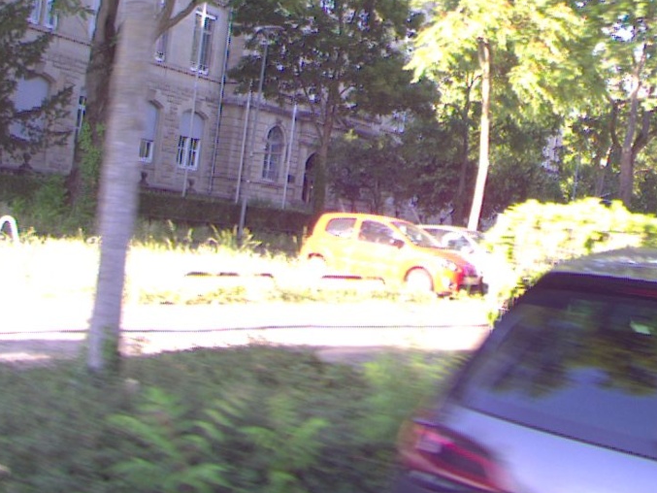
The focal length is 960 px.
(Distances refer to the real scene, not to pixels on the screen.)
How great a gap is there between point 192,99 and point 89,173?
22.6m

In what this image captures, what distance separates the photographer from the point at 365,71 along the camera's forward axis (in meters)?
35.4

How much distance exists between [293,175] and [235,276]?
40.5m

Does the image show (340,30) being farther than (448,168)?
No

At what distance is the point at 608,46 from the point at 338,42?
22.7 metres

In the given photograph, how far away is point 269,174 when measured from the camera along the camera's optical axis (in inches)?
2082

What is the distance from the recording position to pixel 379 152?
1811 inches

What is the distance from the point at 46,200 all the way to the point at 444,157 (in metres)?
24.0

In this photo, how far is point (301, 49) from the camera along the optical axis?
33948 millimetres

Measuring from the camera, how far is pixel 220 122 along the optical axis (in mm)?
50544

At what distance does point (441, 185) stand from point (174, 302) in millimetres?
41347

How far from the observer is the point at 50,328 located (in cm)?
909

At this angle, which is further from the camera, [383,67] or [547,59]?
[383,67]

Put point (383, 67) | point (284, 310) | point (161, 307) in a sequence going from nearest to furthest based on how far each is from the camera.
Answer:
point (161, 307), point (284, 310), point (383, 67)

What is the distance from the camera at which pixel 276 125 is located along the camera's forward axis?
170 ft

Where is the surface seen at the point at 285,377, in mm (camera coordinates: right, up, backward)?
(-250, -778, -5965)

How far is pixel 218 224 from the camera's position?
120 feet

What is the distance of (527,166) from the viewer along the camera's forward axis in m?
51.0

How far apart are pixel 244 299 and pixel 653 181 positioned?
55.9 m

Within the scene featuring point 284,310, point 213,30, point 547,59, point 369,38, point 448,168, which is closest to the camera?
point 284,310

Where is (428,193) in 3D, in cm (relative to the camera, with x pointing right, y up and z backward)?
(567, 286, -5308)

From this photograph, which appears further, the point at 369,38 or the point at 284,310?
the point at 369,38

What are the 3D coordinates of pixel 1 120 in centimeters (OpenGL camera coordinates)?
(-940, 352, -2880)
